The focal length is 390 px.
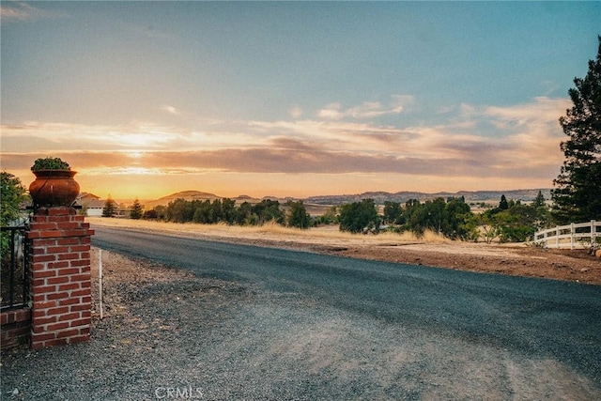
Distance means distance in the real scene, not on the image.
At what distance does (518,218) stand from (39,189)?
177 ft

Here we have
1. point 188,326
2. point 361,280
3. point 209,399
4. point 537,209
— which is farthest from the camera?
point 537,209

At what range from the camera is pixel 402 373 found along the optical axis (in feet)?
13.5

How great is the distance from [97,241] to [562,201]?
29856 millimetres

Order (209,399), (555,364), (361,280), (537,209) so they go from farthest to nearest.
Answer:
(537,209), (361,280), (555,364), (209,399)

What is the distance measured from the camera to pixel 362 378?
3994mm

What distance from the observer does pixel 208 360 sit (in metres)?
4.39

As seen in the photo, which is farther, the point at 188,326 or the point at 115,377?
the point at 188,326

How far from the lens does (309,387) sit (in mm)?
3799

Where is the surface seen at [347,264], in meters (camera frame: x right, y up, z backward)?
(1.40, -1.89, -11.62)

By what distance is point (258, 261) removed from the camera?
11844 mm

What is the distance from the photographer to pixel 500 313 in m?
6.46

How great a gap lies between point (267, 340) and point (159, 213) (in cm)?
6464

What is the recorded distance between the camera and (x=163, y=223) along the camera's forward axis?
33.8 meters

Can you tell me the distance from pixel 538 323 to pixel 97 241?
17.3 metres

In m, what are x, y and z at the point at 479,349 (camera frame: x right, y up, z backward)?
(2.18, -1.82, -4.79)

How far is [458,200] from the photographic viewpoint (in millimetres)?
61594

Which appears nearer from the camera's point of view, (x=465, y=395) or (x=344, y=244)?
(x=465, y=395)

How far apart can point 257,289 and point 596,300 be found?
648 centimetres

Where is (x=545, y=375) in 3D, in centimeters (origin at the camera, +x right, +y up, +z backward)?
(257, -183, -412)

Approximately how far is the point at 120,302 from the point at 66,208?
2.52 metres

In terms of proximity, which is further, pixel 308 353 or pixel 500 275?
pixel 500 275

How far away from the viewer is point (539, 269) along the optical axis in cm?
1100
